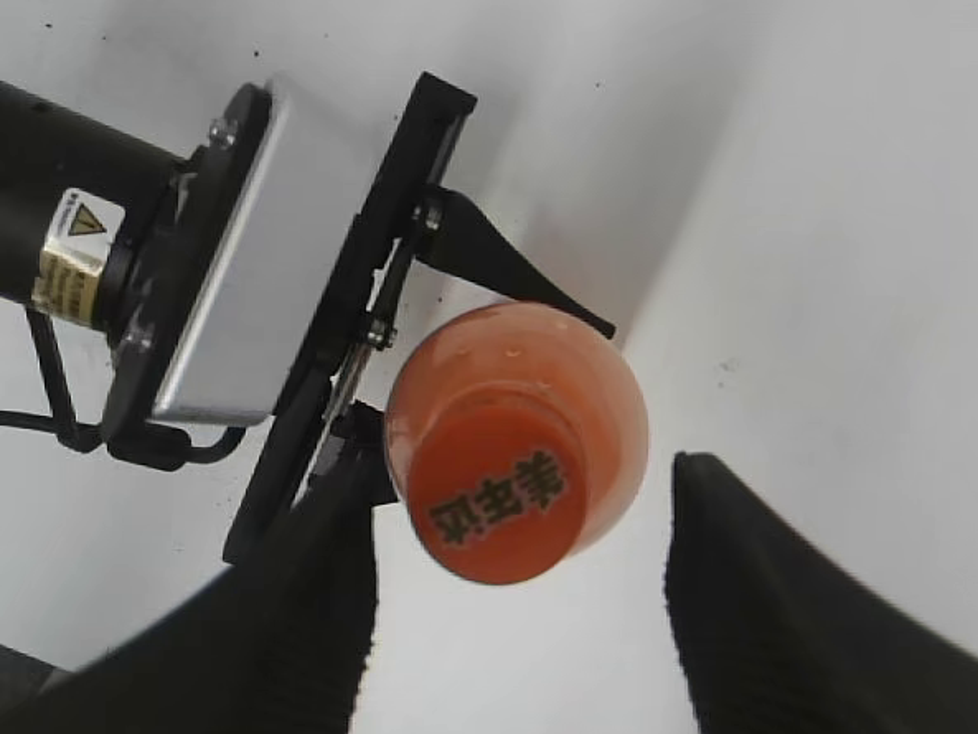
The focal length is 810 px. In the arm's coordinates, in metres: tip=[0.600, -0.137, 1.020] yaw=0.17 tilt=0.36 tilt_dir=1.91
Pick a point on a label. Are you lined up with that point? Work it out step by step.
Label: at (86, 221)
Where the gripper would land: (524, 516)
Error right in the image ≈ -0.117 m
Error up in the image ≈ 0.053 m
Image right, in the arm's axes = (cos(yaw), sin(yaw)) = (cos(0.17), sin(0.17)) = (0.986, 0.169)
Image up, in the arm's axes = (-sin(yaw), cos(yaw)) = (-0.169, 0.986)
Move = error right × image right + error up × image up = -0.117 × (0.986, 0.169) + 0.053 × (-0.169, 0.986) = (-0.124, 0.032) m
Target = tip + move = (0.600, -0.137) + (-0.124, 0.032) = (0.476, -0.105) m
Length of the move = √((-0.124)² + 0.032²) = 0.128 m
Lined up (within 0.02 m)? 0.128 ≥ 0.02, so no
